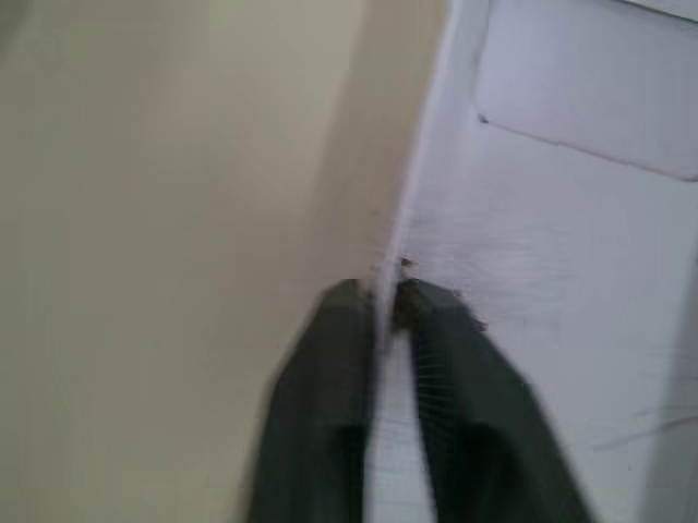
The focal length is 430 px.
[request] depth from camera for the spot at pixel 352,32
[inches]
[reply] Approx. 5 inches.
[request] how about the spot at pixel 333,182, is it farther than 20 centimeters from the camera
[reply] No.
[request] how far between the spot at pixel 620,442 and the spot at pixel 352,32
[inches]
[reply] Approx. 5 inches.
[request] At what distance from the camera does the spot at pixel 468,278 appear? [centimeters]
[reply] Approx. 11 centimeters.
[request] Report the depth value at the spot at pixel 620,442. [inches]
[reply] Approx. 4 inches.
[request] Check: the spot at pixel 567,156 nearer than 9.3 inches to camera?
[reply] Yes.
